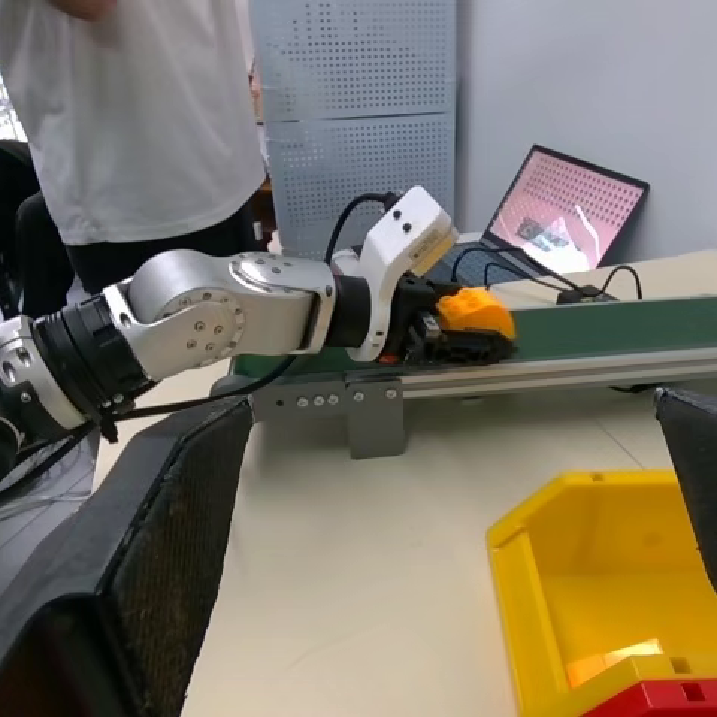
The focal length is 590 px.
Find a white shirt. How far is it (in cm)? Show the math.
Pixel: (150, 105)
Edges: (22, 125), (250, 96)
Size in pixels = sqrt((250 - 22)**2 + (125 - 96)**2) = 230 px
Physical size ~ 34.0 cm
Distance = focal length * physical size / size in pixels = 590 * 34.0 / 230 = 87.2 cm
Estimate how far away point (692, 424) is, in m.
0.09
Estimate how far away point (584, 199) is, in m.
1.01
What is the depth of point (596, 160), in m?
1.02
